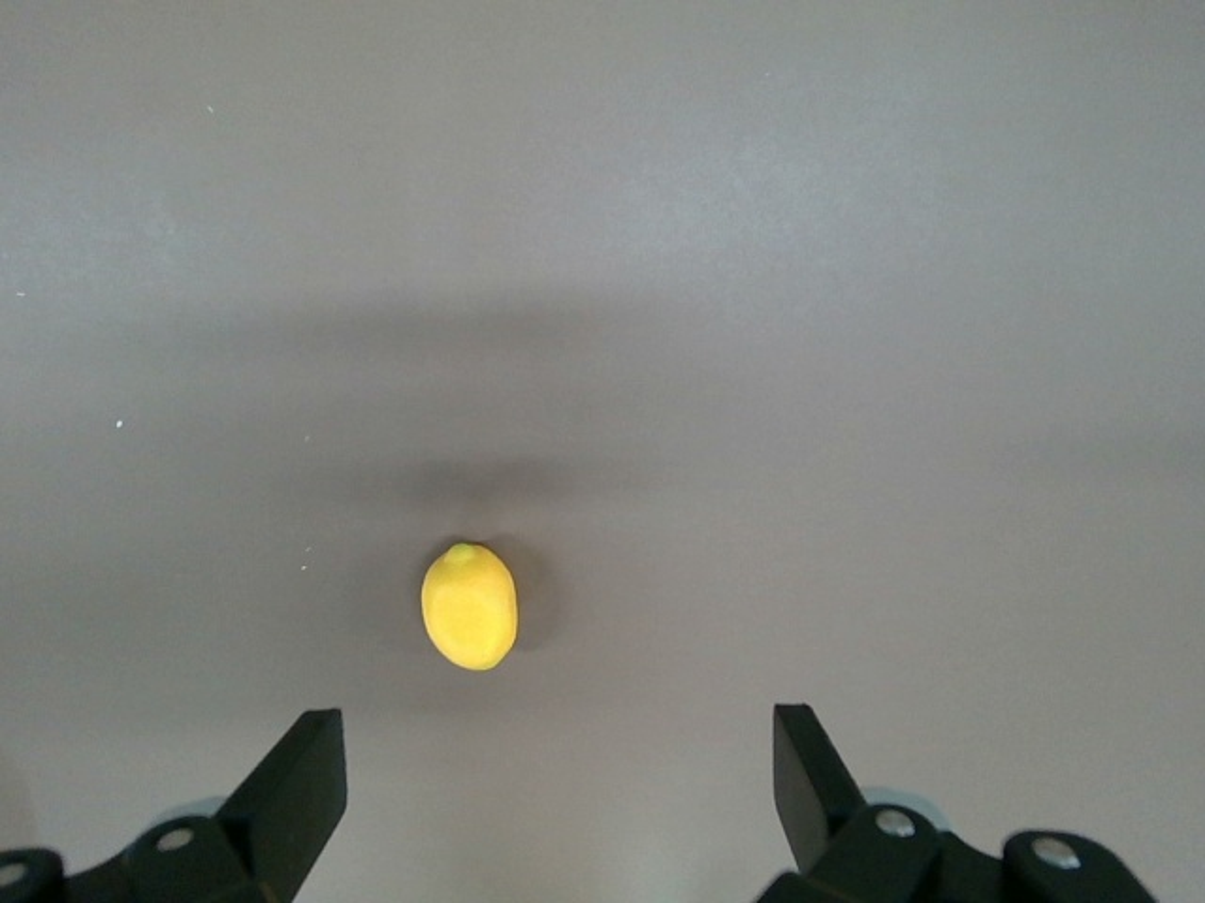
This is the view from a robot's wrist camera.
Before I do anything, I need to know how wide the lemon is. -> 65 millimetres
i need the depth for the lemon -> 481 millimetres
